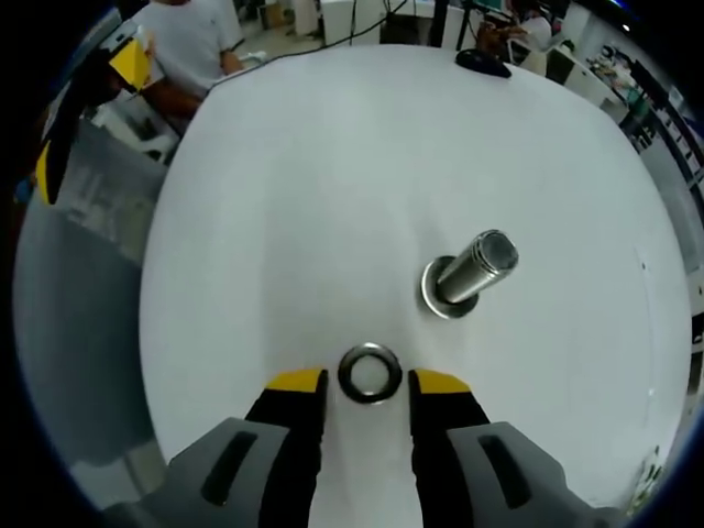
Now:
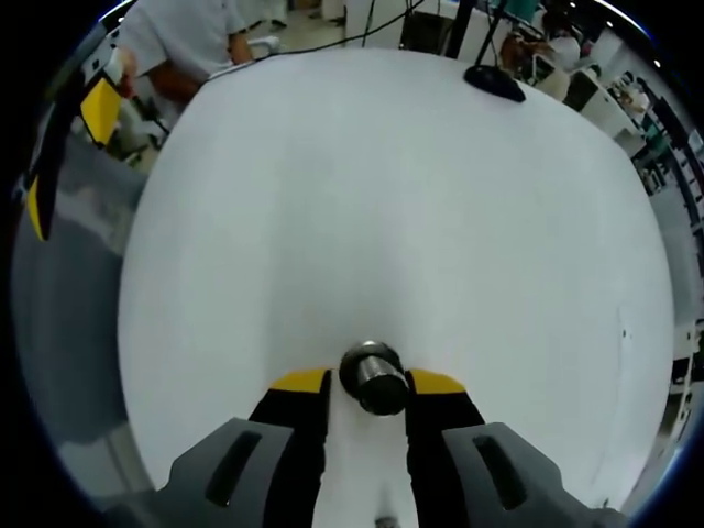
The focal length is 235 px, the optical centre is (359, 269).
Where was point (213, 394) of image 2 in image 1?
[272, 360]
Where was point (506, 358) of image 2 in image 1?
[556, 275]
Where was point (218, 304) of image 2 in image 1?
[274, 255]
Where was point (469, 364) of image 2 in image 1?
[530, 281]
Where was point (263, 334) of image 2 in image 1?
[332, 275]
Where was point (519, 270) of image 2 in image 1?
[545, 202]
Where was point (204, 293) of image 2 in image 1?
[255, 248]
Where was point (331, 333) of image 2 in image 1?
[405, 262]
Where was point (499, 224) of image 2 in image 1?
[519, 168]
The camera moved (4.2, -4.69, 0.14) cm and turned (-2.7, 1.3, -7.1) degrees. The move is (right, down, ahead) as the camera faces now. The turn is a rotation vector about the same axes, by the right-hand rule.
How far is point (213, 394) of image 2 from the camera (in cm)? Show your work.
Same point in image 1: (272, 360)
Lens distortion: too large to triangulate
Estimated depth: about 12.3 cm
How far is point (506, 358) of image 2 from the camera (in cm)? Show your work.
Same point in image 1: (556, 275)
Lens distortion: too large to triangulate
Estimated depth: about 13.5 cm
